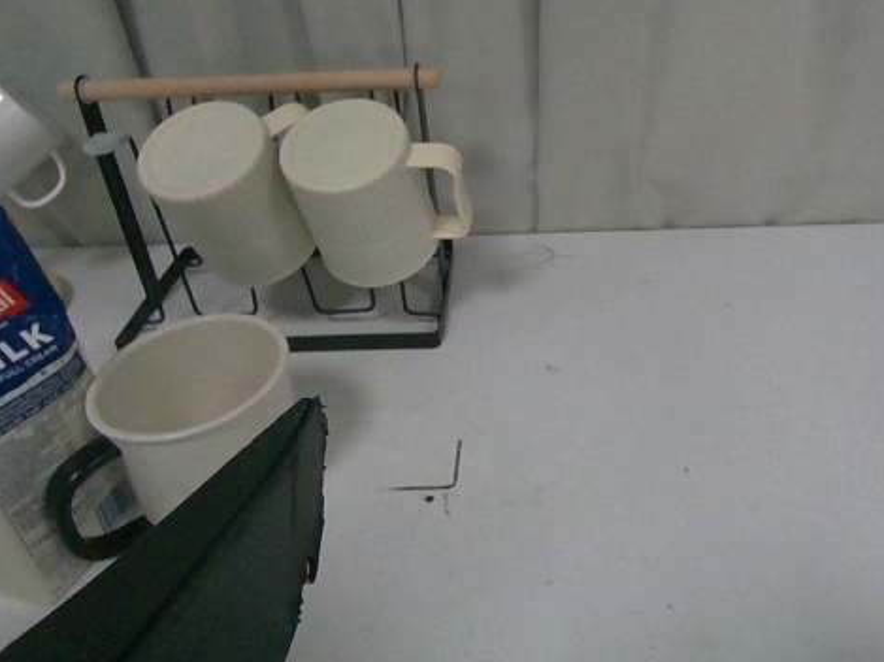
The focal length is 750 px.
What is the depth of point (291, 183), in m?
0.433
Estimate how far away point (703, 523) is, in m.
0.397
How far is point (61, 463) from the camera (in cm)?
35.0
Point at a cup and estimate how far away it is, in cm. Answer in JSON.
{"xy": [353, 166], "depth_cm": 43.3}
